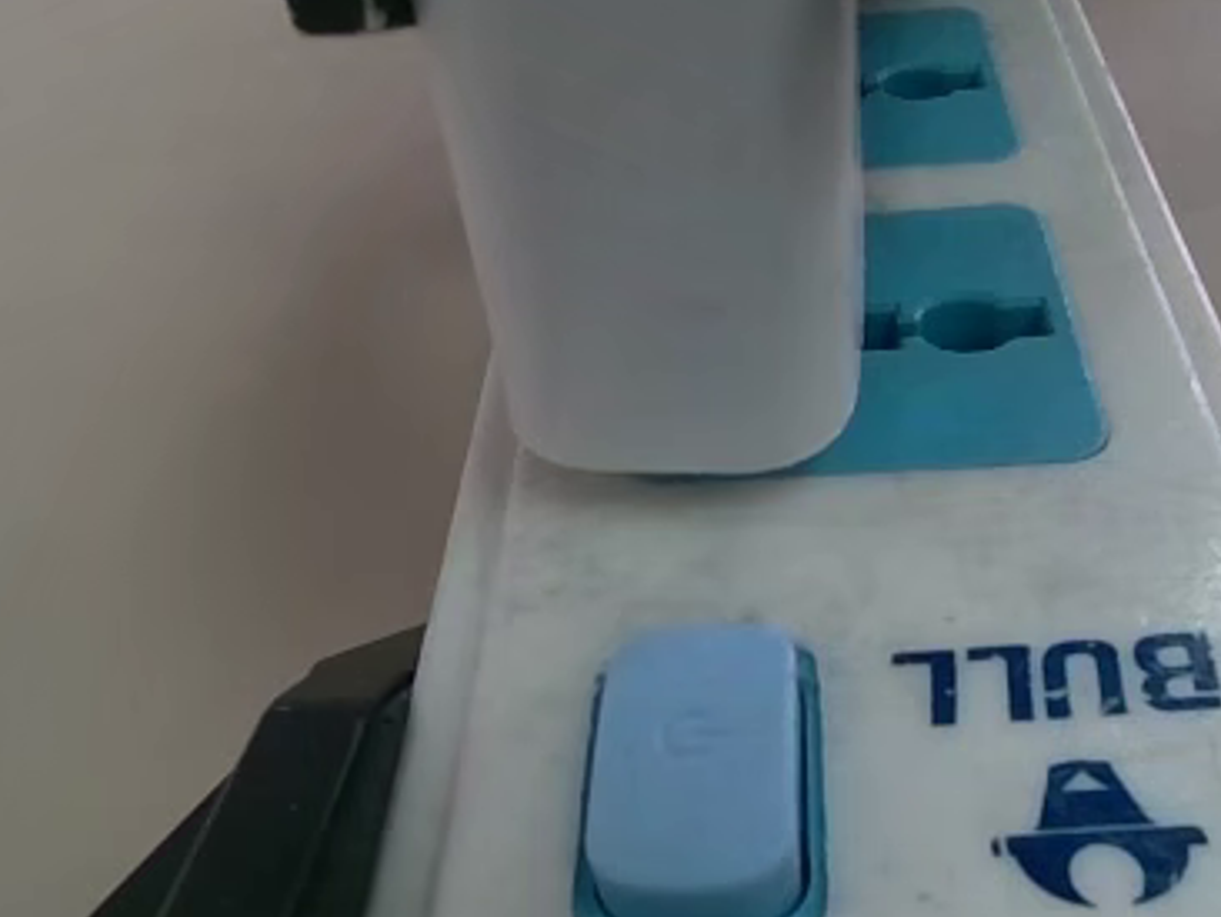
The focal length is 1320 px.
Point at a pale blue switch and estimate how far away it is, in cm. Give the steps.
Position in the image: (695, 848)
Edges: (588, 780), (798, 780)
Size in the image = 798 − 588 = 210 px
Actual size ≈ 1.0 cm
Depth = focal length × actual size ÷ size in the image = 1320 × 1.0 ÷ 210 = 6.3 cm
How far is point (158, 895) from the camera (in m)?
0.07
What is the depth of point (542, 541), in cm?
8.2
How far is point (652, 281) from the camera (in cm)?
7.2
